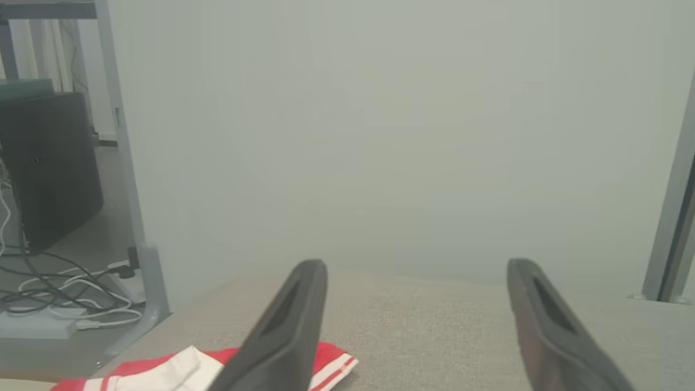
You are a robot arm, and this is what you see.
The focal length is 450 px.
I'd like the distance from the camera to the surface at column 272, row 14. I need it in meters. 0.792 meters
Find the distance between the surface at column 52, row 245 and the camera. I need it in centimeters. 169.2 centimeters
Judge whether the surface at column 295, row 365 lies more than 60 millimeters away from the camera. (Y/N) Y
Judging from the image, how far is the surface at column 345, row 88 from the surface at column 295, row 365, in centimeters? 73.4 centimeters
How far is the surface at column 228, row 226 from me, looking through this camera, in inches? 36.7 inches
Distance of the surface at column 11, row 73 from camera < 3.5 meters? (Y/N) Y
